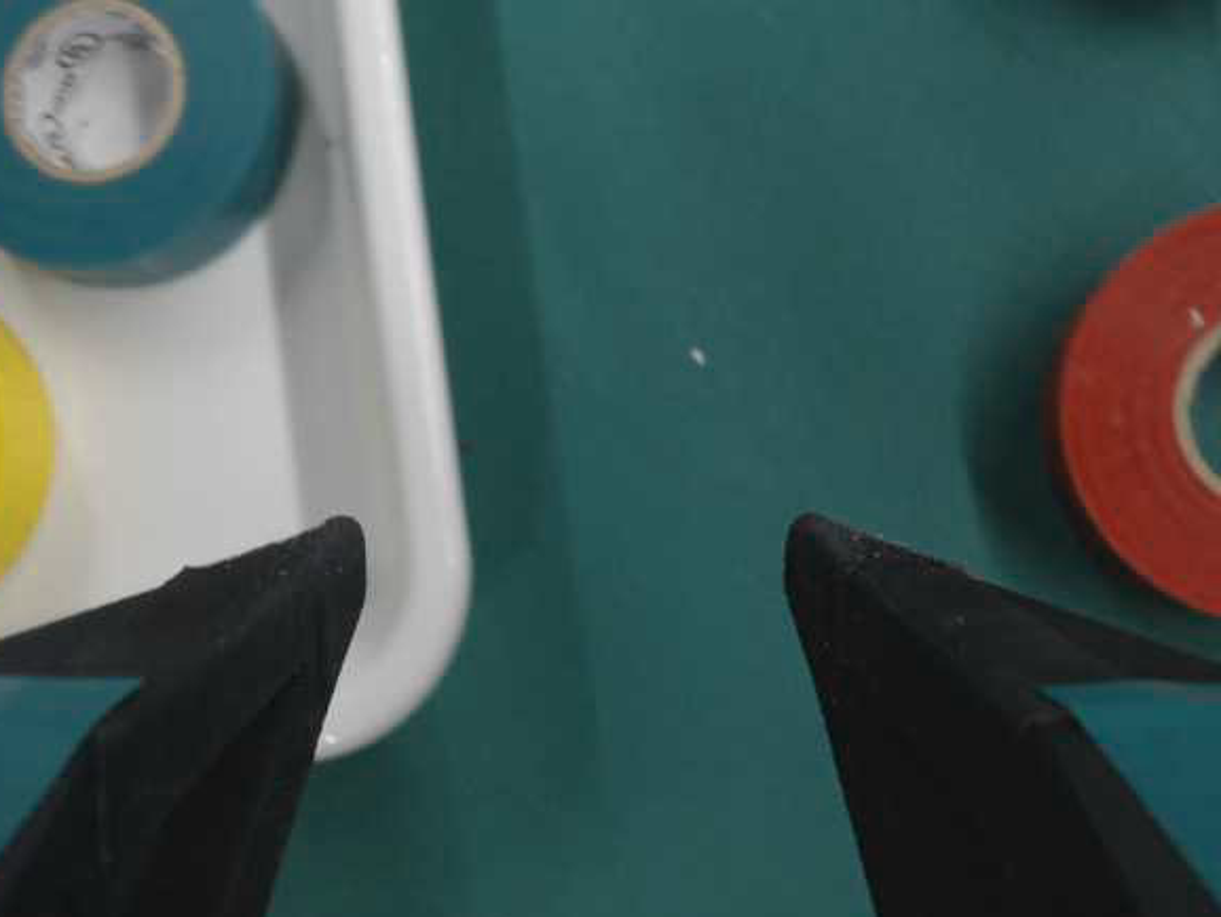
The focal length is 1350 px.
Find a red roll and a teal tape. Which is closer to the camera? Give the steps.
Red roll: at (1143, 343), depth: about 23.0 cm
Teal tape: at (138, 227), depth: about 25.9 cm
Comparison: 23.0 < 25.9
Closer: red roll
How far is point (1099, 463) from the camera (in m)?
0.230
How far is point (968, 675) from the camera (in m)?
0.097
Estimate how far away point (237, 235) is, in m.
0.271
